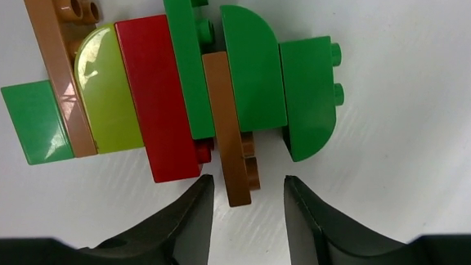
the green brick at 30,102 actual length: 3.0 cm
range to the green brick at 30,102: 12.0 cm
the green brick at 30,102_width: 1.8 cm
